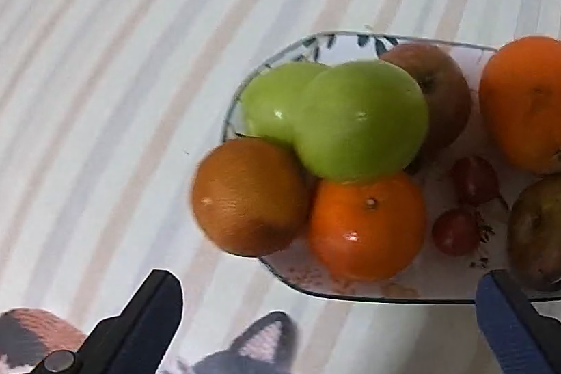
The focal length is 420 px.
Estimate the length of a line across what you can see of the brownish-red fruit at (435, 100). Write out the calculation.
Actual size ≈ 5.7 cm
Endpoints: (413, 42), (452, 141)
Apparent size = √((452 − 413)² + (141 − 42)²) = 106 px
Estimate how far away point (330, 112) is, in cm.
16.1
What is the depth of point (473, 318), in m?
0.228
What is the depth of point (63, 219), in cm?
24.2
